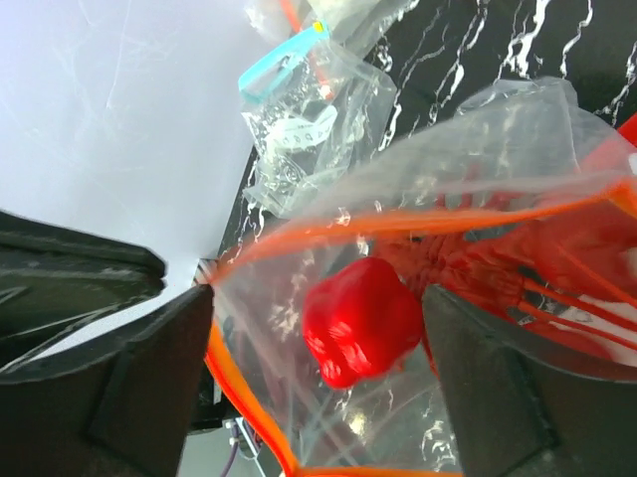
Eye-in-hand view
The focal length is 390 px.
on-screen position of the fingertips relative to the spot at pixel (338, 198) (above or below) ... below
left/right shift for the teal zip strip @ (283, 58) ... 41 millimetres to the left
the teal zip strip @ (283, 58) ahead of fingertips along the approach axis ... 356 millimetres
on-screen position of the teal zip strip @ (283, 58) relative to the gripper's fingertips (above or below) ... above
